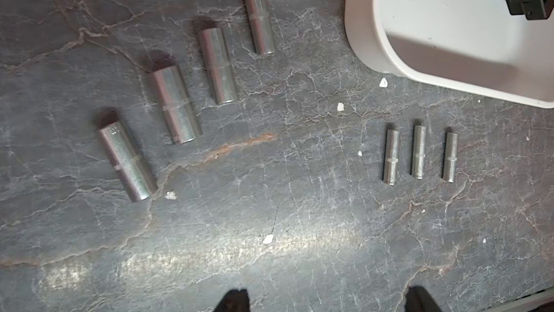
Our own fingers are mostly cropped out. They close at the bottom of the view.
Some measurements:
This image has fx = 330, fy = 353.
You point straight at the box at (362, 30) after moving three centimetres to the right and three centimetres up.
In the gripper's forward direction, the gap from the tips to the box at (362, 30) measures eighteen centimetres.
